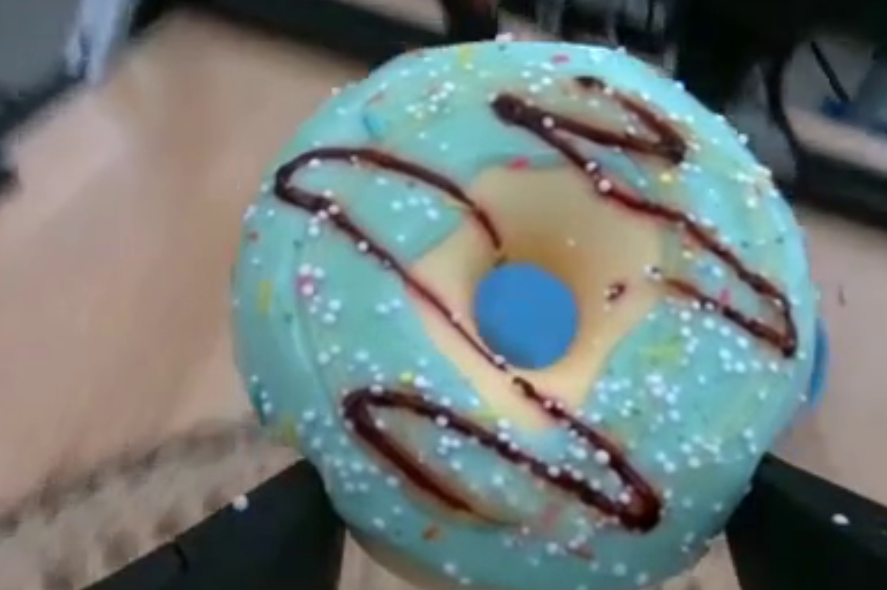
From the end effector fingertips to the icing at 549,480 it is 24 millimetres.
